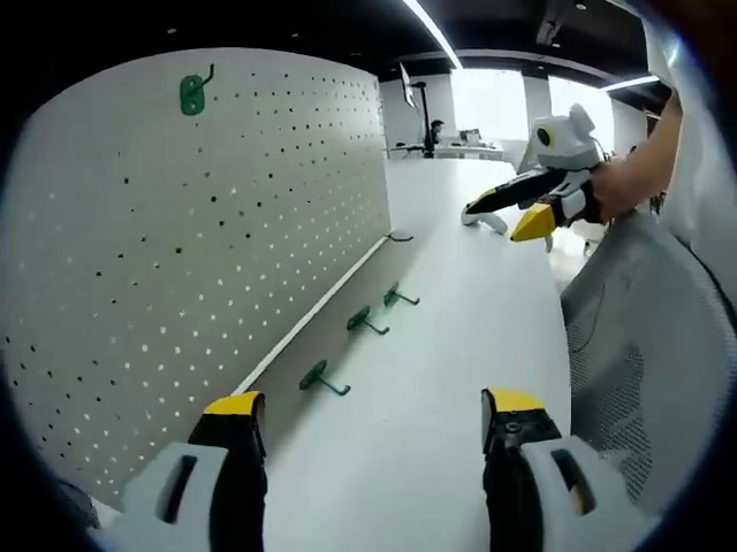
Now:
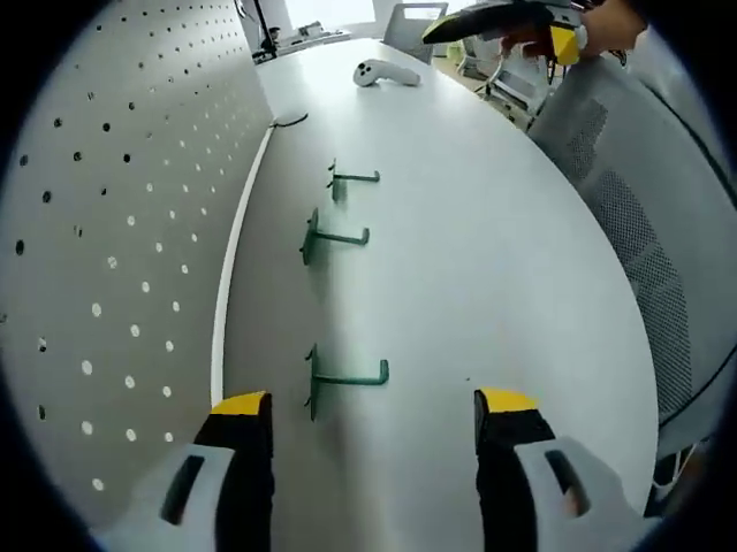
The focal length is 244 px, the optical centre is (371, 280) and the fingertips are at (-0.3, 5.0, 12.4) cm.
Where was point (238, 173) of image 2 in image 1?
[344, 262]
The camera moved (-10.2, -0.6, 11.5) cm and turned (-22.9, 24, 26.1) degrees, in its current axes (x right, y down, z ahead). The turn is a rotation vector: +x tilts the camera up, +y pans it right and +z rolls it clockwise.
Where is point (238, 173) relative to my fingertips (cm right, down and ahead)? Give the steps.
Same point in image 1: (344, 262)
Lens distortion: too large to triangulate
Depth ≈ 20.4 cm
Right of the camera ≈ -13.5 cm
Down from the camera ≈ -10.9 cm
From the fingertips = (right, down, depth) − fingertips = (-13.5, -10.9, 20.4) − (-0.3, 5.0, 12.4) = (-13.2, -15.9, 8.0) cm
Between the fingers? no
